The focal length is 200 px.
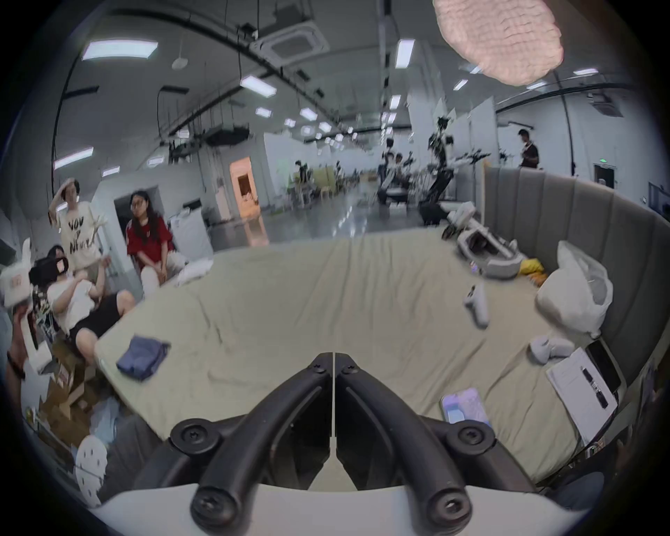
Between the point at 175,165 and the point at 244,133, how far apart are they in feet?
9.25

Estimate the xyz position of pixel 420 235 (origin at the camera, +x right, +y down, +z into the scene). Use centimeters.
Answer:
(44.1, -17.1, 95.5)

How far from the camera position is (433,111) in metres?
3.88

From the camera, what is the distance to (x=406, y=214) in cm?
328.4

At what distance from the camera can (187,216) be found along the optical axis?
2.21m

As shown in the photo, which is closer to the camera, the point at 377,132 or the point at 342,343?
the point at 342,343

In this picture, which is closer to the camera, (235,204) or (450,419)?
(450,419)

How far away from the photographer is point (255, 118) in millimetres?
5541

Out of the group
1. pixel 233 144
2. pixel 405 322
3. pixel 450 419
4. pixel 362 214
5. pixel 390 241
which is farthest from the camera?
pixel 233 144

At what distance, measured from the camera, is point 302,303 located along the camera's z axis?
23.34 inches

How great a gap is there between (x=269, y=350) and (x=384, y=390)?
432 millimetres

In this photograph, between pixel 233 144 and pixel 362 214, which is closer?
pixel 362 214

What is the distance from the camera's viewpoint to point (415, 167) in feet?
12.01

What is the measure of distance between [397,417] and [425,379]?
1.079 feet

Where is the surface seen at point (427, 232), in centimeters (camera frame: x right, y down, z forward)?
(49.4, -19.2, 97.7)

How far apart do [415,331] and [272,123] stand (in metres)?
8.04

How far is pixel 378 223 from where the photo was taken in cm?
309.0

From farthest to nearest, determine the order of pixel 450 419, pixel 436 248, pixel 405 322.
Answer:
pixel 436 248 → pixel 405 322 → pixel 450 419

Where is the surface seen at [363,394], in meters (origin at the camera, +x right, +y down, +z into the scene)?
(0.011, 0.051, 0.069)

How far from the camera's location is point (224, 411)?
28.5cm

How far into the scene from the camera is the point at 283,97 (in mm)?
5103

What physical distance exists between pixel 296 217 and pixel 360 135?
4.18 meters

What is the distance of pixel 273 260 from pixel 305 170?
6.57 metres
